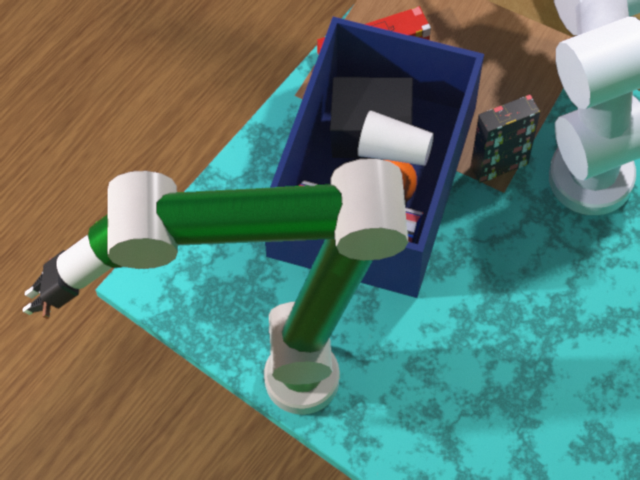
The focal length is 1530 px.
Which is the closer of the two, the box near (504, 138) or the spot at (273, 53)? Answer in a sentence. The box near (504, 138) is nearer the lens.
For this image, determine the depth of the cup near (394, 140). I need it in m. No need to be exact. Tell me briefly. Maybe 2.4 metres.
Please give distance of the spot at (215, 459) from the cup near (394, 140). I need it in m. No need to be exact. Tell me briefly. Looks like 1.1 metres.
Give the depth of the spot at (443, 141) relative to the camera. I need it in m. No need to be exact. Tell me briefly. Depth: 2.6 metres.
